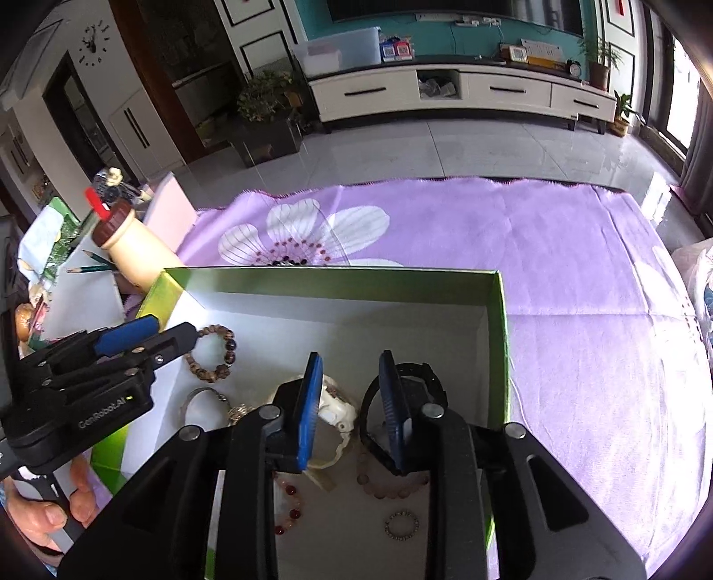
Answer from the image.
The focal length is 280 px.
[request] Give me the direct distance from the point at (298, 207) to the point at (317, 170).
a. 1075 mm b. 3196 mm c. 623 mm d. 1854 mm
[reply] a
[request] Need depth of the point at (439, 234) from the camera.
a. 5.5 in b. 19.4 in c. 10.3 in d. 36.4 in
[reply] c
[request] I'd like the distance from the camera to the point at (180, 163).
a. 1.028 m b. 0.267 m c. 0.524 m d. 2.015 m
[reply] d
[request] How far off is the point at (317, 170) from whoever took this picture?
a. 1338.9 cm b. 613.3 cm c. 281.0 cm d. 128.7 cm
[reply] d
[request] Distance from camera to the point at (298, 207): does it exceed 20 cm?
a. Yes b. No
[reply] a
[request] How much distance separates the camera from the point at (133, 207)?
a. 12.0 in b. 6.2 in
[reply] a
